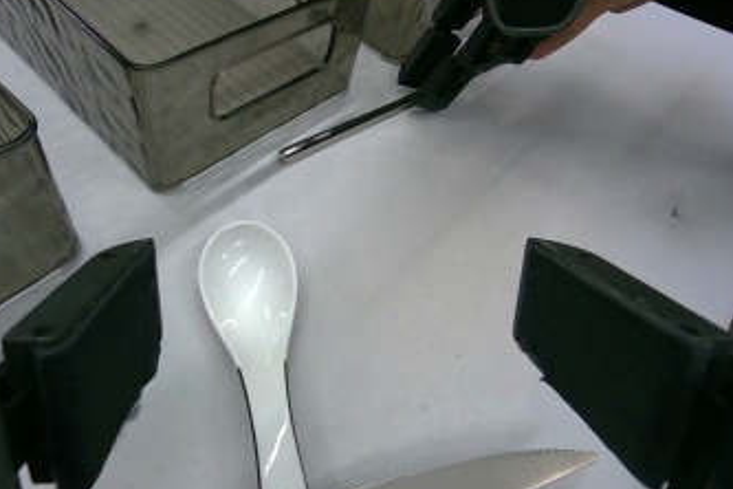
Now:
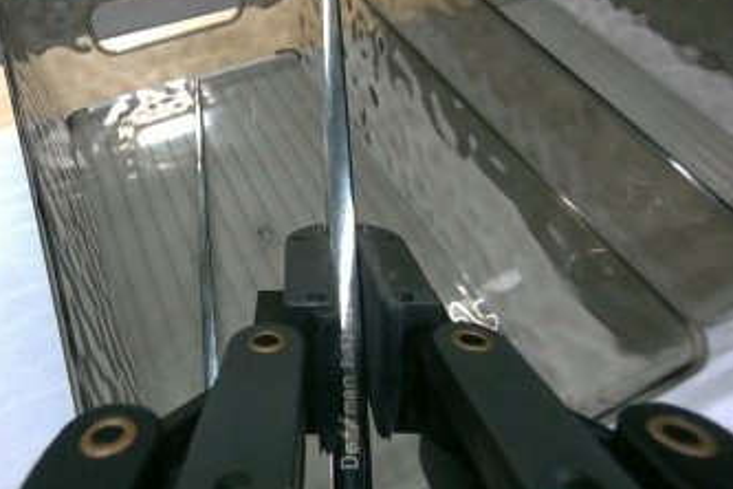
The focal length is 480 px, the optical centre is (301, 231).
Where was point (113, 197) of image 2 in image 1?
out of view
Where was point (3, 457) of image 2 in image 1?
out of view
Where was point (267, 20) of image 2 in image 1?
out of view
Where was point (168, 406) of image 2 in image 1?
out of view
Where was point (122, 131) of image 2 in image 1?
out of view
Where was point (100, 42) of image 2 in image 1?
out of view
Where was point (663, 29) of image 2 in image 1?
out of view
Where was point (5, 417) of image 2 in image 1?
out of view
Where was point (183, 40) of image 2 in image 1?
out of view
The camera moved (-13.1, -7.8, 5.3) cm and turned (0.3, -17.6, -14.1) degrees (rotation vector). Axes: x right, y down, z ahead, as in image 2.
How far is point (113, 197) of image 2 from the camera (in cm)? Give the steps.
In image 1: out of view, so can't triangulate
Estimated depth ≈ 24.2 cm
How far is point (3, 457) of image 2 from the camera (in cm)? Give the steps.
In image 1: out of view, so can't triangulate
Estimated depth ≈ 17.5 cm
